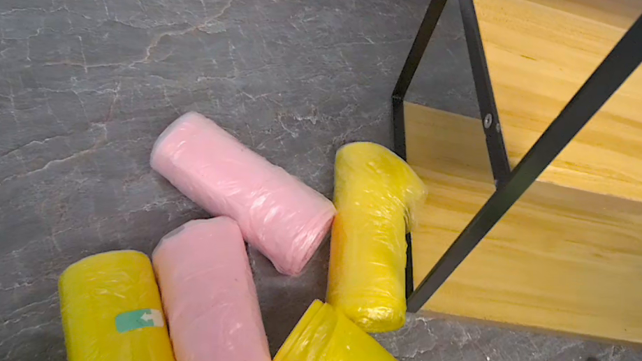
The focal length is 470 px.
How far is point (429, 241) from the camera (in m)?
0.385
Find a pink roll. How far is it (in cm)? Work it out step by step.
Position in the image: (206, 162)
Edge pixels: (158, 138), (319, 245)
Size in the image = sqrt((319 - 158)^2 + (245 - 138)^2) = 193 px
Real size ≈ 13.7 cm
Depth = focal length * real size / size in the image = 470 * 13.7 / 193 = 33.4 cm
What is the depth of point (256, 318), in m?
0.287
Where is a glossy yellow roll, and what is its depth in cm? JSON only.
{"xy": [108, 284], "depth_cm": 26.9}
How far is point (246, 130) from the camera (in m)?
0.414
